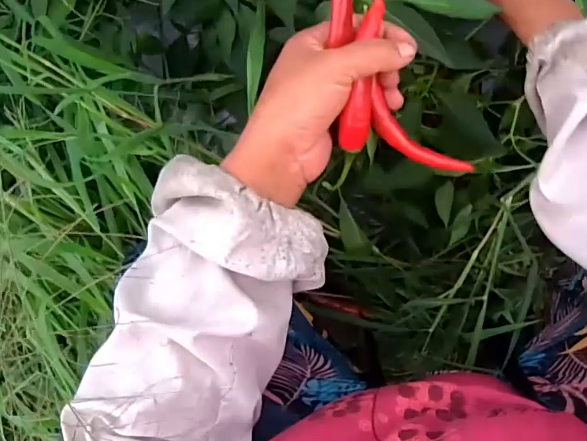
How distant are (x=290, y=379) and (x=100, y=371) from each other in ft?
0.53

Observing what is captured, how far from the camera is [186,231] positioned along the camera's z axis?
287mm

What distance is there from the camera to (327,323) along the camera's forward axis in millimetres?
556

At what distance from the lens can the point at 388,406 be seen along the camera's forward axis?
1.101ft

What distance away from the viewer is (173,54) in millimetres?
650

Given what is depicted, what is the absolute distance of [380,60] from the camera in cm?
28.9

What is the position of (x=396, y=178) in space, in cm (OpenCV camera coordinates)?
(10.9, -4.5, 50.9)

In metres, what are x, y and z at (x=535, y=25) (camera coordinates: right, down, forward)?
(0.179, -0.153, 0.316)

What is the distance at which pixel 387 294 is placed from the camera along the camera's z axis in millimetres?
625

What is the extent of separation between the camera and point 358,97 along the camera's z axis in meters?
0.31

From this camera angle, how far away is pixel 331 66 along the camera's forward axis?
0.916 ft

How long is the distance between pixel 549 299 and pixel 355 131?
33.4 cm

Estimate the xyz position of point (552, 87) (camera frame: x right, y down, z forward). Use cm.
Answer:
(17.7, -9.5, 29.4)

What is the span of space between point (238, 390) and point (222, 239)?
105 millimetres

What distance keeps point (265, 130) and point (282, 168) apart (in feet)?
0.09

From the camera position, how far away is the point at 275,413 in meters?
0.38
